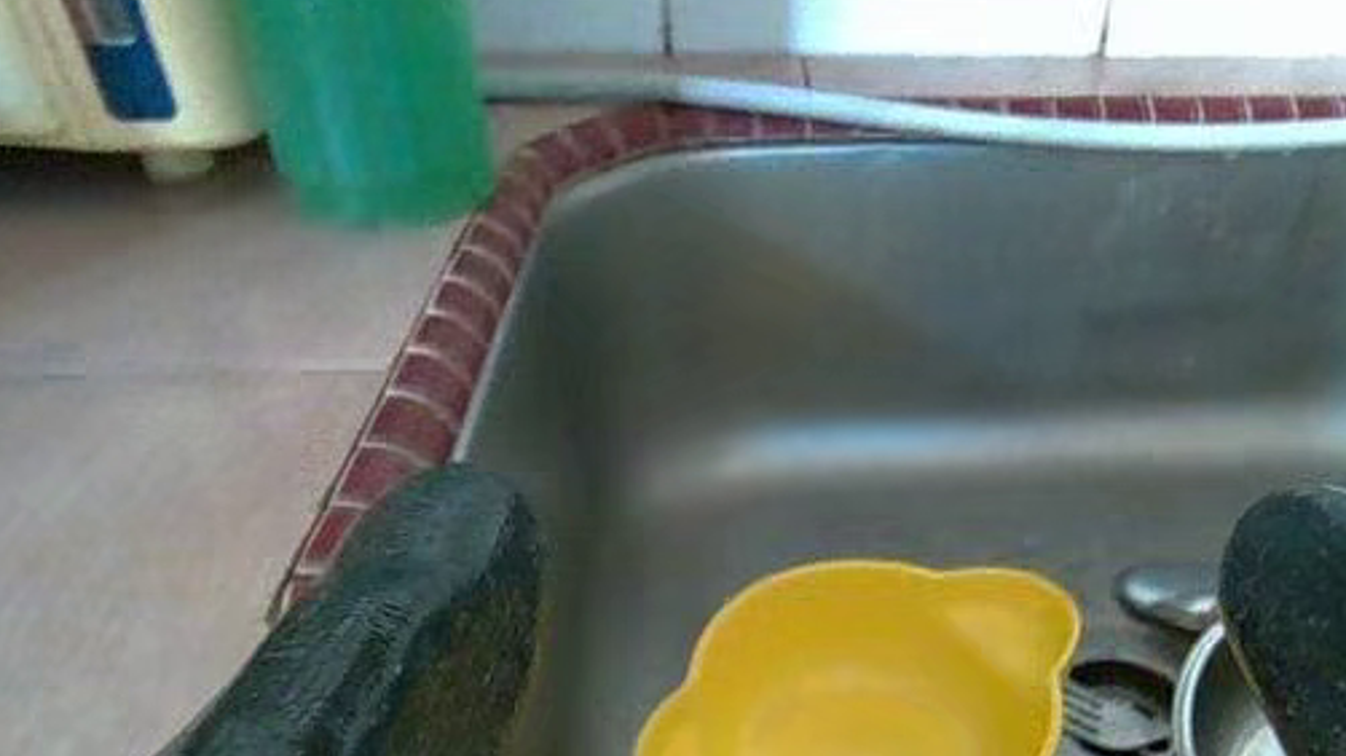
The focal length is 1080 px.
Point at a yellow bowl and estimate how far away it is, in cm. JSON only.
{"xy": [859, 730], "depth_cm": 33.4}
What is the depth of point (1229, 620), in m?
0.104
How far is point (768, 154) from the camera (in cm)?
40.1
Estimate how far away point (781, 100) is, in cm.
39.4
